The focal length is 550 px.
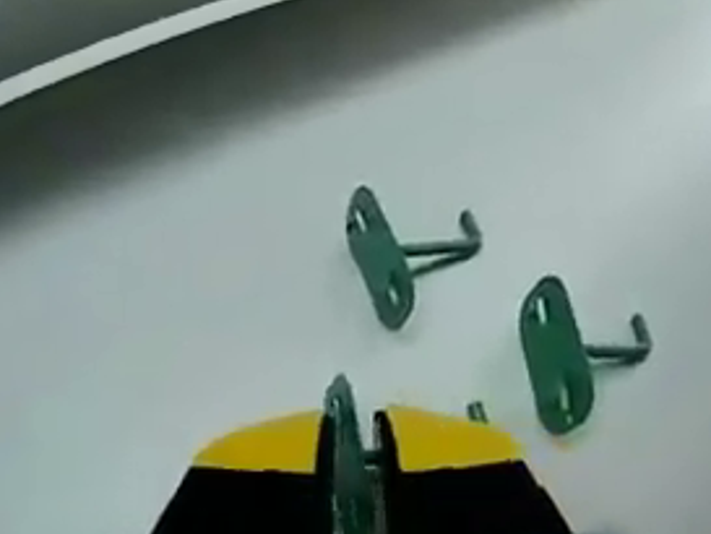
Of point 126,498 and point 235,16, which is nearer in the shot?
point 126,498

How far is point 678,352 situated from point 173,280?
0.16 meters

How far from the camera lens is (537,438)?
5.63 inches

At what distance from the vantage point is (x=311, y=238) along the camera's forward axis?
18.1 centimetres

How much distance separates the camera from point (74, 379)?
0.485 feet

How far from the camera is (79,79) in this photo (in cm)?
22.7

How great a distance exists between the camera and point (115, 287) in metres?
0.17

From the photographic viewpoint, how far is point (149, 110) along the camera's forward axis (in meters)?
0.21

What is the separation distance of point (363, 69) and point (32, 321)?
0.17m

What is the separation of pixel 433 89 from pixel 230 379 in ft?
0.49

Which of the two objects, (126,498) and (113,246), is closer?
(126,498)

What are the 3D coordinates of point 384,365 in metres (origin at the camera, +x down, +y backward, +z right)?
(0.028, -0.156, 0.008)

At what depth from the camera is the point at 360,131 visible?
0.692 ft

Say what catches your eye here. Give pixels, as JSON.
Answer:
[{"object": "green hook", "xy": [345, 464]}]

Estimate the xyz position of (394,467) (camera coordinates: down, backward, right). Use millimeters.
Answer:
(34, -88, 6)

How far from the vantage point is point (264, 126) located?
212 mm

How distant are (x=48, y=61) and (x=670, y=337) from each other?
279 mm

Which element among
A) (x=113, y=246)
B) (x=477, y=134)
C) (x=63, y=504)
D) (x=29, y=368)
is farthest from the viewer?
(x=477, y=134)
